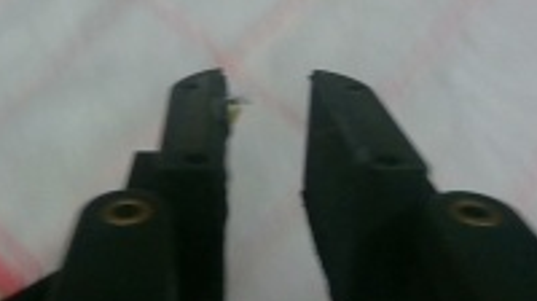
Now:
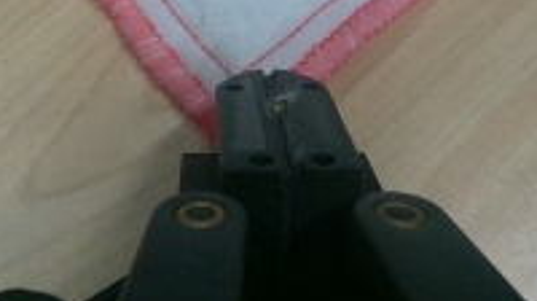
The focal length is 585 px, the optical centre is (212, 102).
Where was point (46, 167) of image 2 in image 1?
out of view
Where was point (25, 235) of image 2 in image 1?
out of view
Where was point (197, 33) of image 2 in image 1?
out of view
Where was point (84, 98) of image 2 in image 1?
out of view
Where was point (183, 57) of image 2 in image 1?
out of view
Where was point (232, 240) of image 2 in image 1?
on the gripper
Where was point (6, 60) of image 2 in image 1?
out of view
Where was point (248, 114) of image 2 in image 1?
on the gripper
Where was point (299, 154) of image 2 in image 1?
on the gripper
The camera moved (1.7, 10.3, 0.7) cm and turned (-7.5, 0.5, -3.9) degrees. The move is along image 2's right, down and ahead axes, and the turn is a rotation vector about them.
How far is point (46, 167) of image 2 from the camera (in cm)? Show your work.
Same point in image 1: out of view, so can't triangulate
Depth ≈ 11.3 cm
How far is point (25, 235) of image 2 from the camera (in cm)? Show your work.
Same point in image 1: out of view, so can't triangulate
Depth ≈ 10.7 cm
